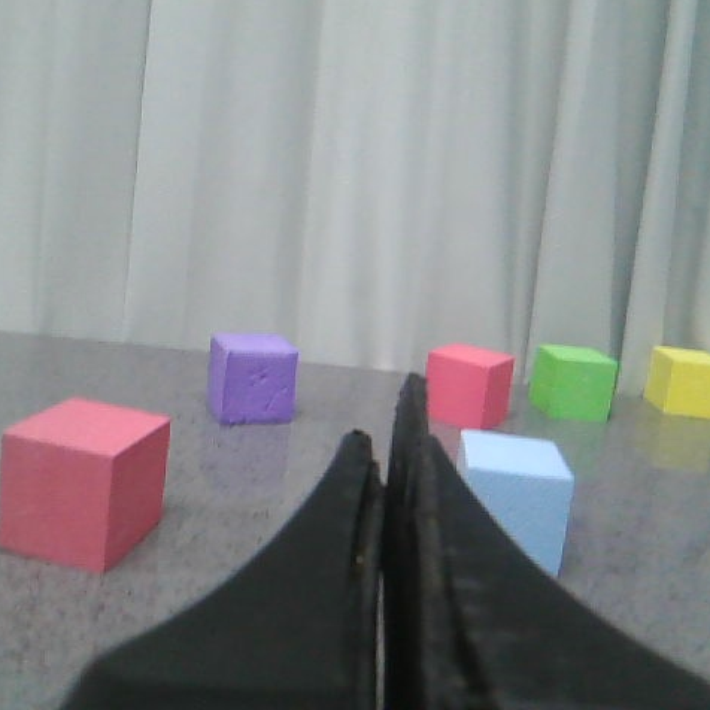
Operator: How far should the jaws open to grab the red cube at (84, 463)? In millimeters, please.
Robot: 81 mm
